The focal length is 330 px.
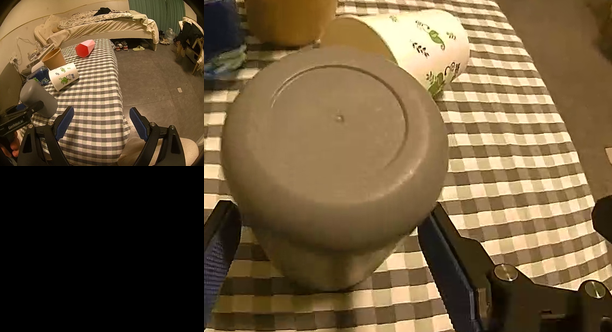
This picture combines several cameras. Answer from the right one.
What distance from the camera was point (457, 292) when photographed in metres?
0.087

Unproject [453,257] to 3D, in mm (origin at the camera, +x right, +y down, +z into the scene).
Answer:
(14, 26, 91)

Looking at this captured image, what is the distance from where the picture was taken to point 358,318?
0.155 metres

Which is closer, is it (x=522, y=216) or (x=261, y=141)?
(x=261, y=141)

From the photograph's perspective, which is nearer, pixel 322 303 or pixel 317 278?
pixel 317 278

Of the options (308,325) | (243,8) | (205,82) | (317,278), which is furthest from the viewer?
(243,8)

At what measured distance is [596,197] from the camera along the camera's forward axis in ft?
3.082

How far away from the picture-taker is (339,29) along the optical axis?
168 mm

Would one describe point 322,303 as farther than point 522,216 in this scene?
No

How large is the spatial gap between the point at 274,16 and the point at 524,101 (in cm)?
20.4

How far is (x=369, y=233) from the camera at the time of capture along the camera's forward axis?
7.7 cm

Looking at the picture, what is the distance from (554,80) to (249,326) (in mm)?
1254

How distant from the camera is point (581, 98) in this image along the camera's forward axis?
1.151 metres

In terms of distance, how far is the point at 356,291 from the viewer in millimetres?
162

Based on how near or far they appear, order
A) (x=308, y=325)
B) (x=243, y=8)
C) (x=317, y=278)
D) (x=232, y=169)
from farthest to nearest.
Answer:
1. (x=243, y=8)
2. (x=308, y=325)
3. (x=317, y=278)
4. (x=232, y=169)

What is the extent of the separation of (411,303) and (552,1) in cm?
180.6

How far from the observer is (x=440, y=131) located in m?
0.093

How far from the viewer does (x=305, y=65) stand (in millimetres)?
89

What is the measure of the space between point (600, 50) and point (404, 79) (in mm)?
1723

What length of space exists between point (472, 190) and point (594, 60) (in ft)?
4.905

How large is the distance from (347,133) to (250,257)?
0.110 metres

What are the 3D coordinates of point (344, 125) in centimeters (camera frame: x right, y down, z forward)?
(-1.6, -1.0, 8.3)

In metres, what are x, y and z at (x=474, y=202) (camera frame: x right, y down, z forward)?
(0.042, 0.023, 0.204)
